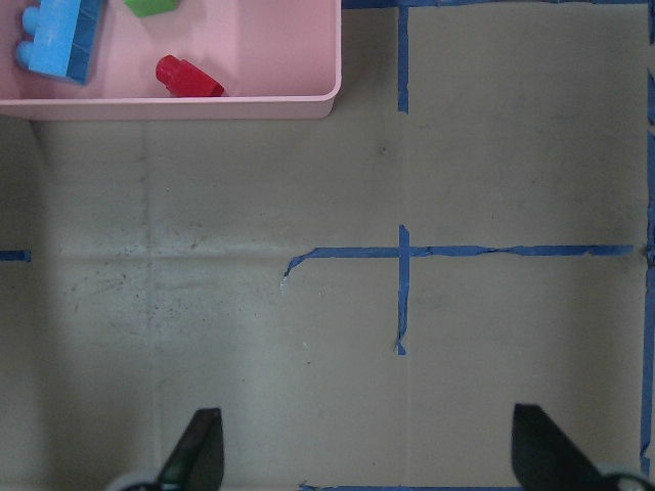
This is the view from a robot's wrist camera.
Question: How far away from the fingertips is the red block?
Answer: Approx. 37.3cm.

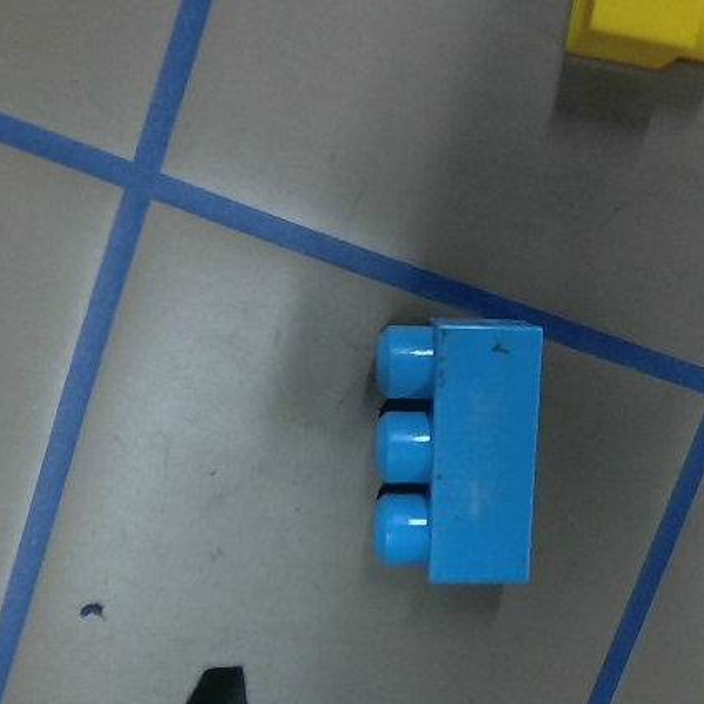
Question: How far away from the fingertips is the yellow block?
Answer: Approx. 21.3cm.

